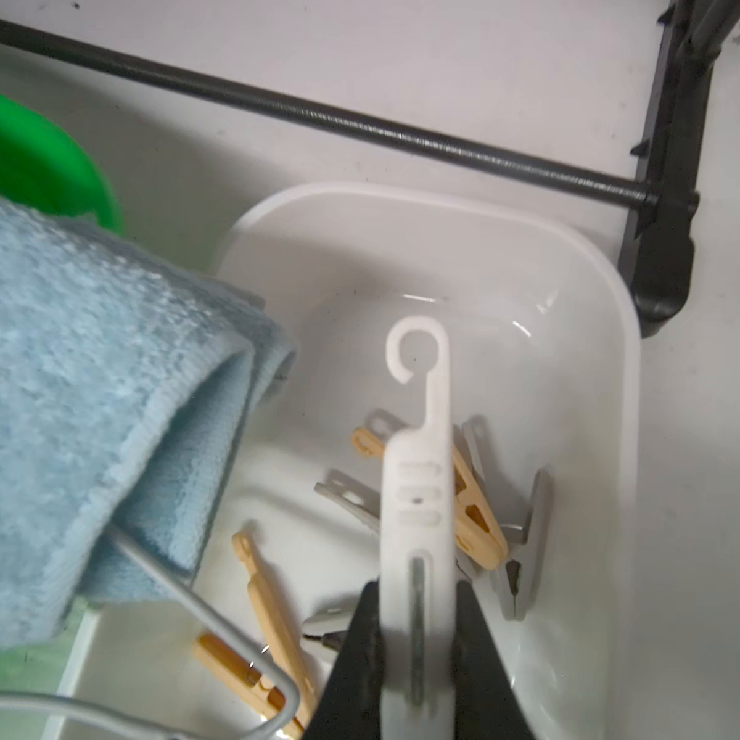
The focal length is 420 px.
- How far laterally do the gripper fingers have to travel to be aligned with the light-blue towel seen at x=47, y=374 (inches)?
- 3 inches left, approximately.
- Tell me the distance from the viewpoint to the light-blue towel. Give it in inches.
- 4 inches or so.
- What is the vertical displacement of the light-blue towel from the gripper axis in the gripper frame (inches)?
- Roughly 2 inches up.
